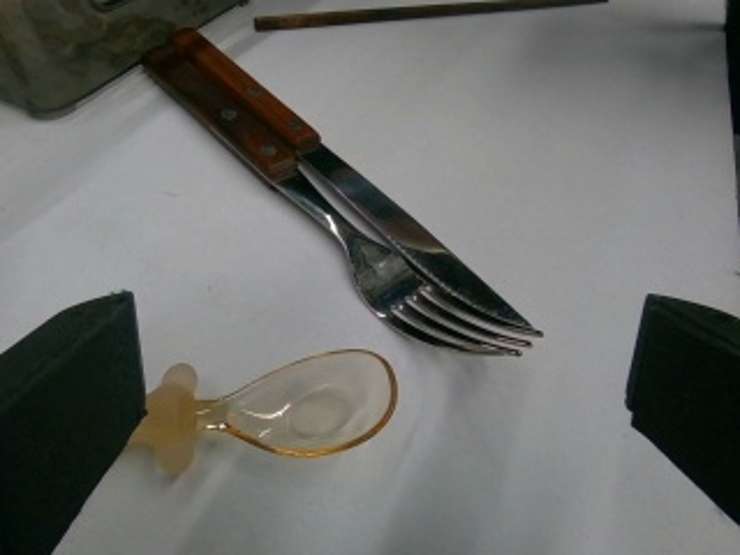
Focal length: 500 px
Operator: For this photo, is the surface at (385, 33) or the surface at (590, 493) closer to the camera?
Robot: The surface at (590, 493).
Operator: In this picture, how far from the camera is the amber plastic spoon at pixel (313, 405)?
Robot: 13.6 centimetres.
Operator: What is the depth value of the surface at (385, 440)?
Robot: 13.5 centimetres.
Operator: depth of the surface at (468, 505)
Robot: 12.8 centimetres.
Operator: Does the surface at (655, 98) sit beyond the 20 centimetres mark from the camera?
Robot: Yes.
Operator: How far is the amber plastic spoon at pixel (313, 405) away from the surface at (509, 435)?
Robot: 5.5 centimetres.
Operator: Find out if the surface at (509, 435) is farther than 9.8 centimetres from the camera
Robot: Yes.
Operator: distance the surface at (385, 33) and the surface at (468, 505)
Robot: 24.7 centimetres.
